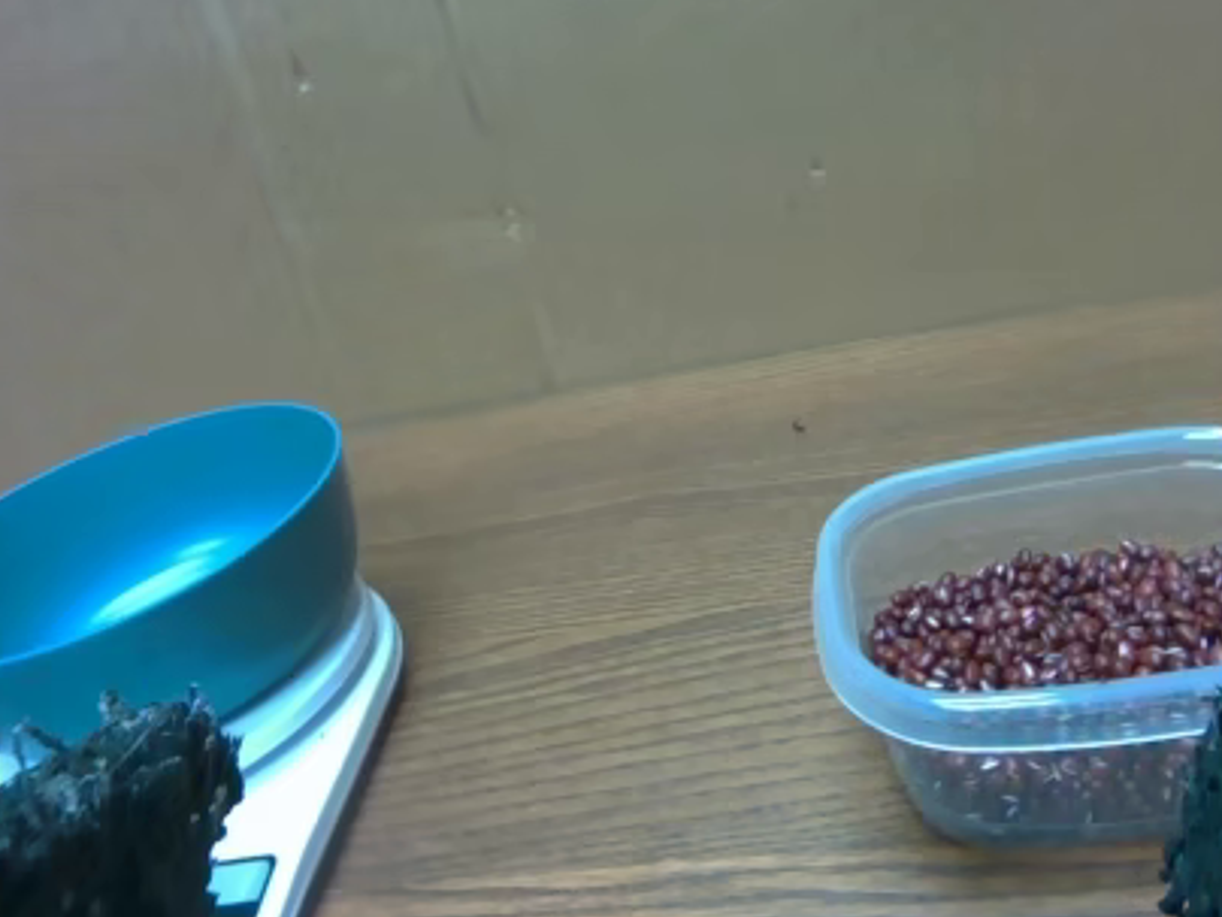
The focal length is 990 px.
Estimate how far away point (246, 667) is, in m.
0.336
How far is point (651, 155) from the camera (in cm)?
58.5
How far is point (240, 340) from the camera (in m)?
0.648
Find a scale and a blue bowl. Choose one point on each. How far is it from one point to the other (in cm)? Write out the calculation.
Scale: pixel (310, 727), depth: about 35.4 cm
Blue bowl: pixel (146, 531), depth: about 42.9 cm
Difference across the image: about 12.0 cm
Depth difference = 42.9 - 35.4 = 7.5 cm
Straight-line distance = sqrt(difference across the image^2 + depth difference^2) = sqrt(12.0^2 + 7.5^2) = 14.2 cm
